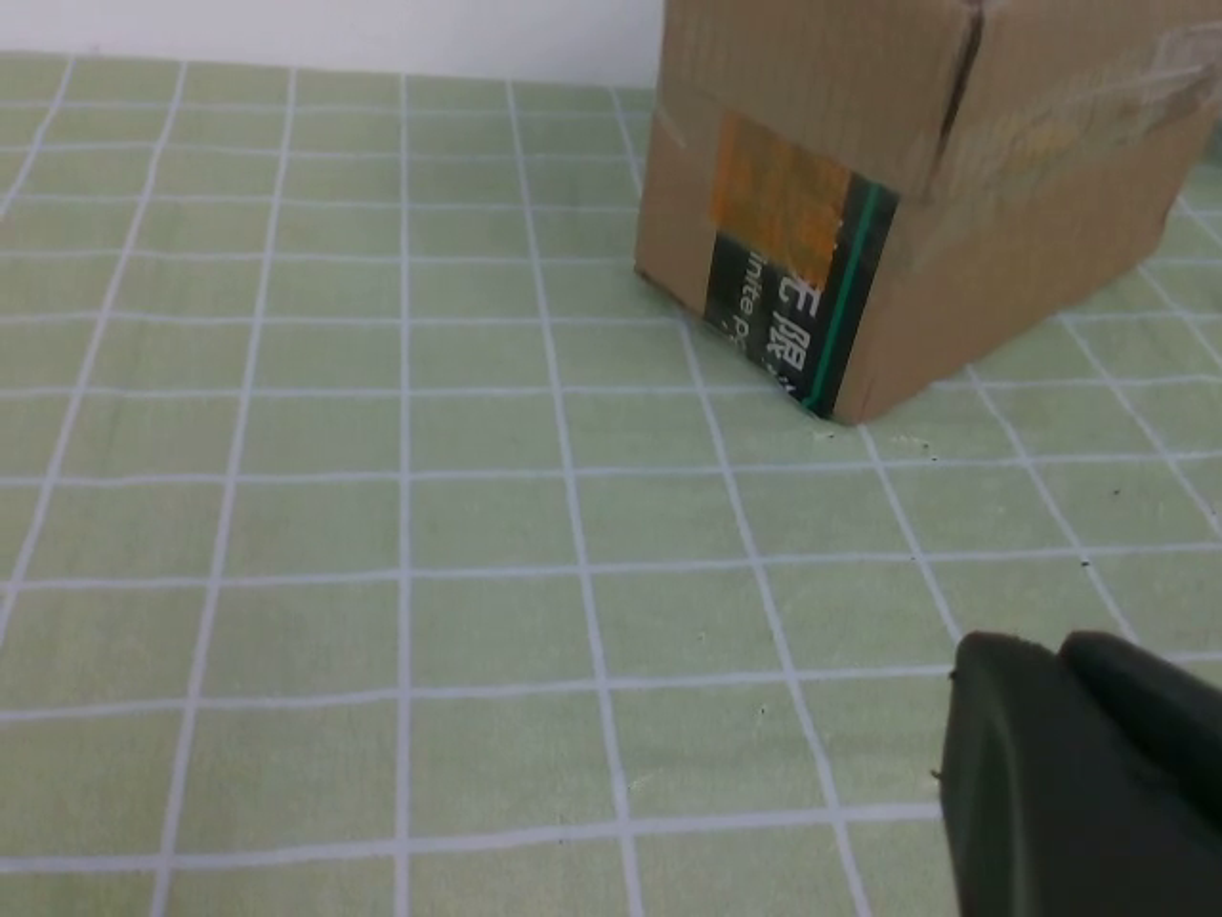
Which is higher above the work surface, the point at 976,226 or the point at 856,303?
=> It's the point at 976,226.
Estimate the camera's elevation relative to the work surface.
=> The camera is at 23.2 cm.
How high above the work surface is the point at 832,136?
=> It's 9.2 cm up.
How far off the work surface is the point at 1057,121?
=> Its height is 9.5 cm.
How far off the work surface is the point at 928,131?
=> Its height is 10.4 cm.
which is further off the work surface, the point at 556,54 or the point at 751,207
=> The point at 751,207 is higher.
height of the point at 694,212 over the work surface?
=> Its height is 4.3 cm.
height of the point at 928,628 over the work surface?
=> Its height is 0.0 cm.
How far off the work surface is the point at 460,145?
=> It's 0.0 cm up.
